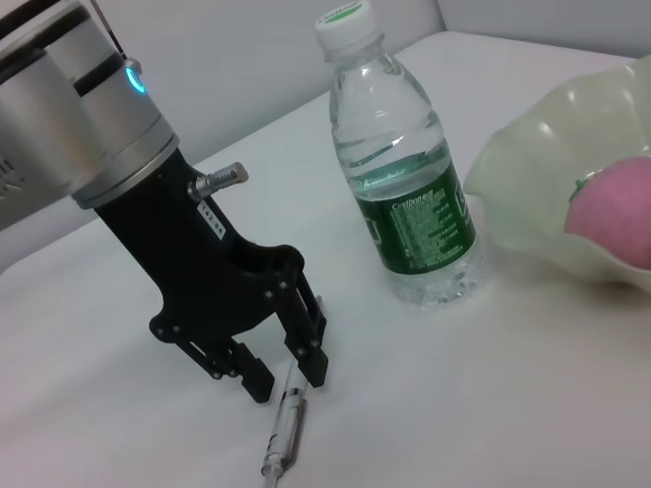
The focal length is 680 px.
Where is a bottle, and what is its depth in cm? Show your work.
Position in the image: (388, 134)
Edges: (344, 6), (443, 302)
Apparent size = sqrt((443 - 344)^2 + (302 - 6)^2) = 312 px
Actual size: about 17.9 cm
Distance = focal length * actual size / apparent size = 680 * 17.9 / 312 = 39.0 cm
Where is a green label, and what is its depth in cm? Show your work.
Position in the image: (420, 230)
Edges: (375, 243), (466, 208)
Apparent size = sqrt((466 - 375)^2 + (243 - 208)^2) = 97 px
Actual size: about 5.5 cm
Distance = focal length * actual size / apparent size = 680 * 5.5 / 97 = 38.6 cm
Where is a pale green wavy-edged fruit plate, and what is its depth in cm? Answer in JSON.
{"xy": [592, 123], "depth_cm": 44.2}
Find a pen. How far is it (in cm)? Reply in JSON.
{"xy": [281, 453], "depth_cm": 34.8}
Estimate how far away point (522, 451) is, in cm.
30.5
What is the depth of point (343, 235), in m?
0.524
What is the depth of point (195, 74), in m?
0.786
